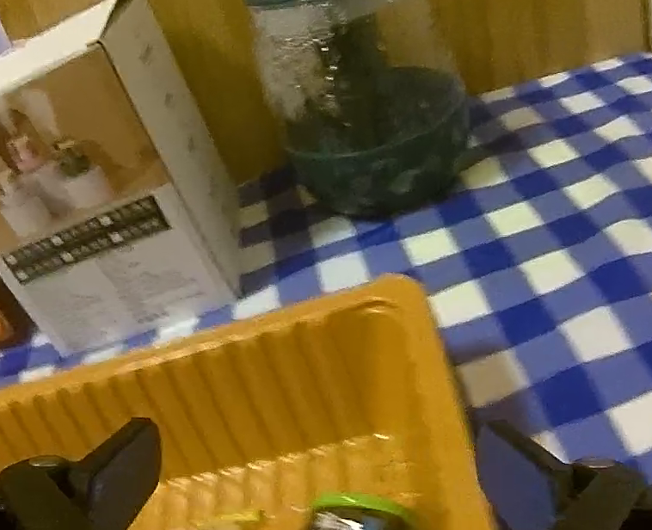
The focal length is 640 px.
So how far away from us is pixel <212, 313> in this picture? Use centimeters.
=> About 40 cm from the camera.
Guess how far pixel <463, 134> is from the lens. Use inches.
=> I'd say 16 in.
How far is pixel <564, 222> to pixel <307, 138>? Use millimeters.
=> I get 165 mm.
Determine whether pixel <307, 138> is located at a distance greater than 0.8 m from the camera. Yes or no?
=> no
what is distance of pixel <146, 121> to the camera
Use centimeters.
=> The camera is 33 cm from pixel <146, 121>.
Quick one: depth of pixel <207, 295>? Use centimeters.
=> Looks like 40 cm.
